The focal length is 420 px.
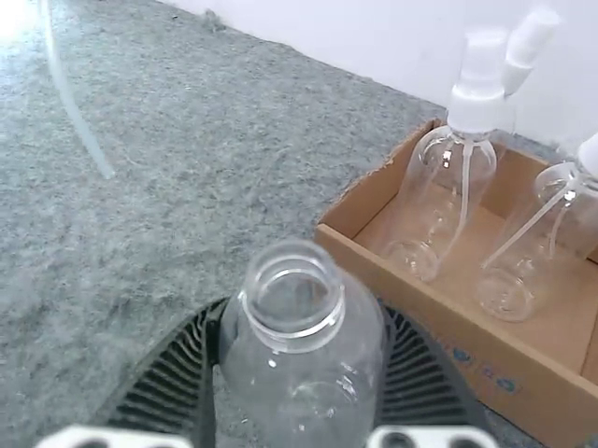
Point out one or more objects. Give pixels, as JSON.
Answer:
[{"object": "cardboard box", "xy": [439, 332]}]

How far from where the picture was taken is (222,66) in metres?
0.45

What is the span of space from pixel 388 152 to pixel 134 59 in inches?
11.10

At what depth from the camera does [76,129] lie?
1.131 ft

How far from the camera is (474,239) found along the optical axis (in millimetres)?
303

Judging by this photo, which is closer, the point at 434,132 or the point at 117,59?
the point at 434,132

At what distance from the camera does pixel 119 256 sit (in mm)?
259

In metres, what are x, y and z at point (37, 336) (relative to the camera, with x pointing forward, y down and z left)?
(0.217, 0.058, 0.139)

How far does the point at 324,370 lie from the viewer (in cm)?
10.8

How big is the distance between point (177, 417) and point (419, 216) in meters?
0.20

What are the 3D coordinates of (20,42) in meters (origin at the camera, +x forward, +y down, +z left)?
(0.440, -0.192, 0.302)

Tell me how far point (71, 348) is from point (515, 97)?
0.41 m

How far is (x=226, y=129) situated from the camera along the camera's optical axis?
0.37 metres

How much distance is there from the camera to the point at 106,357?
21.3cm

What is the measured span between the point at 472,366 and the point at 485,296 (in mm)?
74

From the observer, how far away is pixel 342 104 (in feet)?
1.39

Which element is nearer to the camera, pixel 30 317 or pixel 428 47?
pixel 30 317

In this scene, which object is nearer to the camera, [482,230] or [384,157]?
[482,230]
